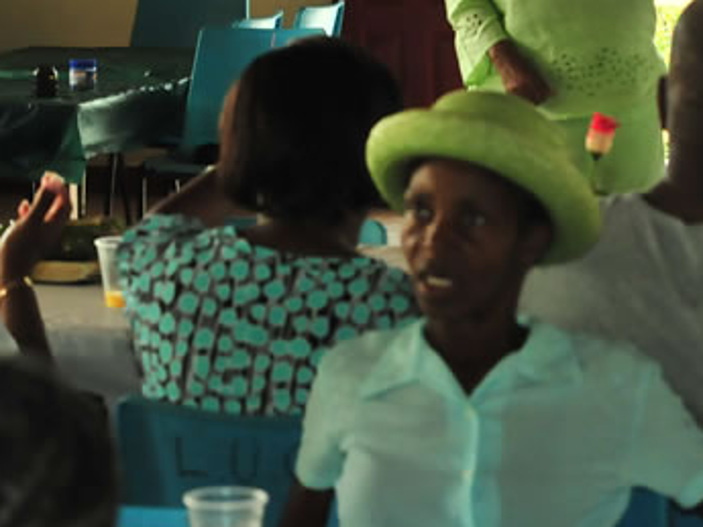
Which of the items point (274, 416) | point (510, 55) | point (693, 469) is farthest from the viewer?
point (510, 55)

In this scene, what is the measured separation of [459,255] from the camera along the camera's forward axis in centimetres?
258

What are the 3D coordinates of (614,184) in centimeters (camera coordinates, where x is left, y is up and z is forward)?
(-57, 17, 490)

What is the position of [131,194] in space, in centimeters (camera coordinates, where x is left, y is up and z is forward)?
(94, 30, 974)

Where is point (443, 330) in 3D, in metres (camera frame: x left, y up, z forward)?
(-0.10, -0.08, 2.59)

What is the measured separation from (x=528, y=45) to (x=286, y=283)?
7.30 feet

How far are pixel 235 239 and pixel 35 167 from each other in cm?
451

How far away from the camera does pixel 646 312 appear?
9.10ft

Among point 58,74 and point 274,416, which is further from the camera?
point 58,74

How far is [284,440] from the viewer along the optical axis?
9.49ft

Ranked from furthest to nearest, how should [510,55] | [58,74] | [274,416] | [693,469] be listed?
[58,74] → [510,55] → [274,416] → [693,469]

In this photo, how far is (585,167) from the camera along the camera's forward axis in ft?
16.0

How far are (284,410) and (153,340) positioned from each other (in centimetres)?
22

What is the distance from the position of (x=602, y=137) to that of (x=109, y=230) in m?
0.95

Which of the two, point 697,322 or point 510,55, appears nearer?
point 697,322

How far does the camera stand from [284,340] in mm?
2931

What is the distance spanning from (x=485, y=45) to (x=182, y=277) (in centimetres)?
216

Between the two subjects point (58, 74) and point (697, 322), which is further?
point (58, 74)

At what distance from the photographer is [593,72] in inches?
197

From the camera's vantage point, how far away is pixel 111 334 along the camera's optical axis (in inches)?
145

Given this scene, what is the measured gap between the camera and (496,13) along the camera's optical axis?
5111 mm

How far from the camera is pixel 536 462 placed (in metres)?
2.51

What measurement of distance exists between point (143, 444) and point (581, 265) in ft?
2.07
